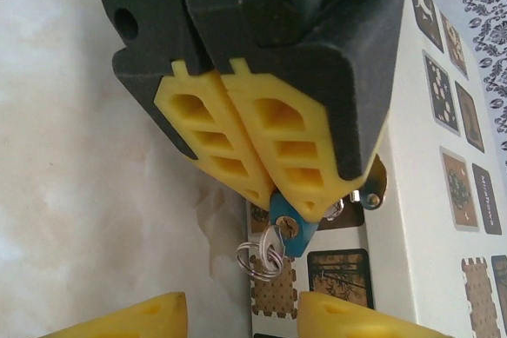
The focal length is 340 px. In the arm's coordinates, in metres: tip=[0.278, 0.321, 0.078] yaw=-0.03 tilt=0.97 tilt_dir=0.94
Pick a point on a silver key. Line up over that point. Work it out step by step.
Silver key: at (271, 240)
Where the gripper would land: (138, 301)
Error right in the image ≈ 0.015 m
Error up in the image ≈ 0.019 m
Image right, in the arm's axes = (cos(yaw), sin(yaw)) = (cos(-0.03), sin(-0.03)) = (1.000, -0.030)
Image up, in the arm's axes = (-sin(yaw), cos(yaw)) = (0.030, 1.000)
Move = error right × image right + error up × image up = 0.015 × (1.000, -0.030) + 0.019 × (0.030, 1.000) = (0.016, 0.019) m
Goal = tip + move = (0.278, 0.321) + (0.016, 0.019) = (0.294, 0.340) m
Distance to move = √(0.016² + 0.019²) = 0.025 m
Lined up before moving (within 0.02 m)? 0.025 ≥ 0.02, so no
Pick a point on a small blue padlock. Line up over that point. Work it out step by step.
Small blue padlock: at (299, 229)
Where the gripper would land: (138, 301)
Error right in the image ≈ 0.016 m
Error up in the image ≈ 0.023 m
Image right, in the arm's axes = (cos(yaw), sin(yaw)) = (cos(-0.03), sin(-0.03)) = (1.000, -0.030)
Image up, in the arm's axes = (-sin(yaw), cos(yaw)) = (0.030, 1.000)
Move = error right × image right + error up × image up = 0.016 × (1.000, -0.030) + 0.023 × (0.030, 1.000) = (0.017, 0.023) m
Goal = tip + move = (0.278, 0.321) + (0.017, 0.023) = (0.295, 0.344) m
Distance to move = √(0.017² + 0.023²) = 0.029 m
Lined up before moving (within 0.02 m)? 0.029 ≥ 0.02, so no
